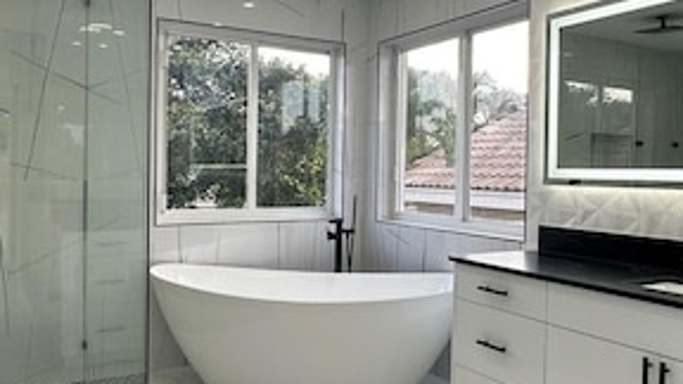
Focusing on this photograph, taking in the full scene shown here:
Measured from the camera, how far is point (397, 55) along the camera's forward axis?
4.40 m

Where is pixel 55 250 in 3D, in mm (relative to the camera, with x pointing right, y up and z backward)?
(-1519, -305, -3288)

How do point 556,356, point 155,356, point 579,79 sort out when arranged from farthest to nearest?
point 155,356
point 579,79
point 556,356

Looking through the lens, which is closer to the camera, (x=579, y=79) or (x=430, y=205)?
(x=579, y=79)

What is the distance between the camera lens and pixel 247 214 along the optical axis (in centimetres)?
415

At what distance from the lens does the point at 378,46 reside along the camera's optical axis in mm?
4397

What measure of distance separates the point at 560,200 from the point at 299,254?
1.88 metres

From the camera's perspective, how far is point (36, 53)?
130 inches

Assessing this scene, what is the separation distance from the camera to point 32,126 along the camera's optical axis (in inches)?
130

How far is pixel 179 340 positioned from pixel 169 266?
50cm

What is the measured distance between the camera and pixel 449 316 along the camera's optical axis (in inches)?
127

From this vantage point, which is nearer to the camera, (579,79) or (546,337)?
(546,337)

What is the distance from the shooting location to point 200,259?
12.9 ft

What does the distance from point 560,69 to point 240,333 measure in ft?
6.59

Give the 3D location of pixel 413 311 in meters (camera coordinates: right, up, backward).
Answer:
(0.34, -0.58, -3.10)

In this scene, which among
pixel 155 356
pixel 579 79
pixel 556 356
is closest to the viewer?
pixel 556 356

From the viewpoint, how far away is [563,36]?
3038 mm

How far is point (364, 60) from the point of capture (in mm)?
4477

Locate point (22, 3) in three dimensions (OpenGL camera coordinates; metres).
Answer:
(-1.70, 1.00, -3.27)

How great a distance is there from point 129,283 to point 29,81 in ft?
4.11

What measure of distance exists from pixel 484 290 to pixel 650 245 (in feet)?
2.28

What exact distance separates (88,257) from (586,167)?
2.47m
